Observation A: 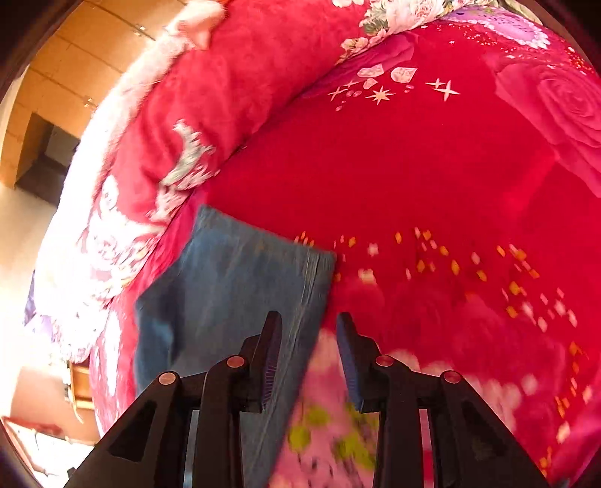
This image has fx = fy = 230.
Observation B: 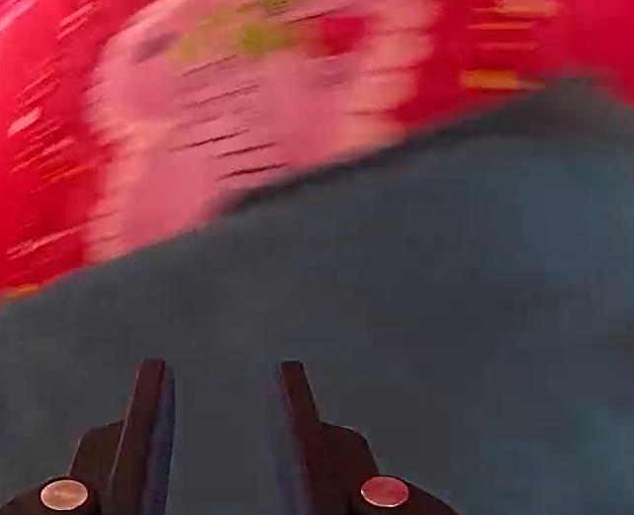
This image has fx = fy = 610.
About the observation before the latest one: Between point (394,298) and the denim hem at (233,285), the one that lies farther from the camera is the denim hem at (233,285).
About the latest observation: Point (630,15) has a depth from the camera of 0.222 m.
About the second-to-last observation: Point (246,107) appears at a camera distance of 0.220 m.
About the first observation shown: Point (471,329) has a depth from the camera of 0.097 m.
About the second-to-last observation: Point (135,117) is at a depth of 0.192 m.
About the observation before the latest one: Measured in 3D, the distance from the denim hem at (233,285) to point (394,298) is 0.131 m.
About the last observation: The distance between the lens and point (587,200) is 0.188 m.
